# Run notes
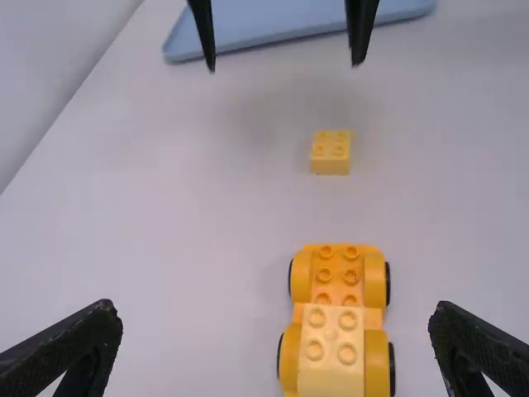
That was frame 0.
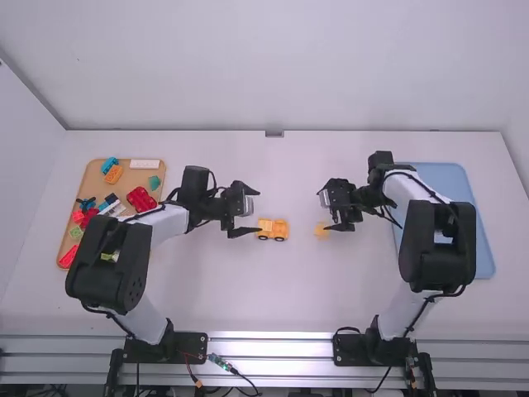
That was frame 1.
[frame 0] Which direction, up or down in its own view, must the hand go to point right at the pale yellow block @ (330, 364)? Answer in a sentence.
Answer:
As shown by the wrist cam, the gripper reaches the pale yellow block @ (330, 364) in aim by moving down.
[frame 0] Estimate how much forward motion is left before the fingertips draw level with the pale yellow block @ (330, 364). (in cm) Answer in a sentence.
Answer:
The approach-axis offset between the TCP and the pale yellow block @ (330, 364) is 3.5cm.
